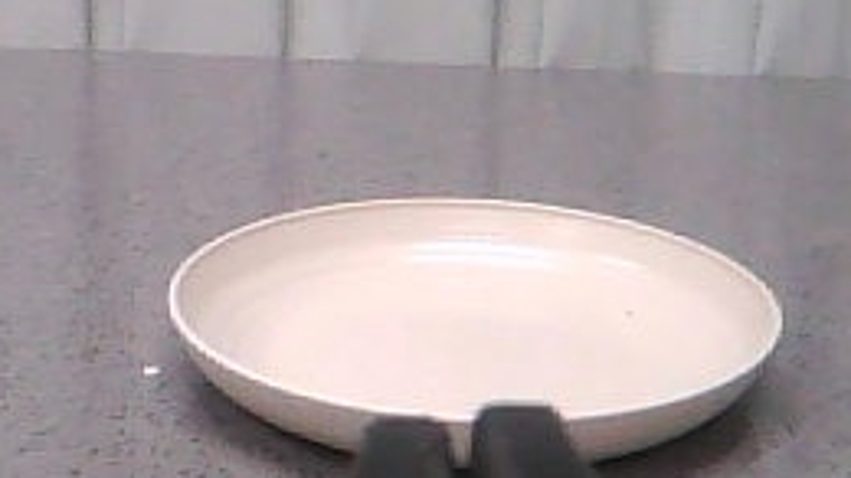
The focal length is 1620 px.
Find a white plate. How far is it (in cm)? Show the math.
Pixel: (348, 312)
Edges: (178, 329), (780, 329)
Size in the image = 780 − 178 = 602 px
Real size ≈ 18.8 cm
Depth = focal length × real size / size in the image = 1620 × 18.8 / 602 = 50.6 cm
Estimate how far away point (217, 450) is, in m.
0.467
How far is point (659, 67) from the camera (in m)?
0.999
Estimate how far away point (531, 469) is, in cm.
10.6
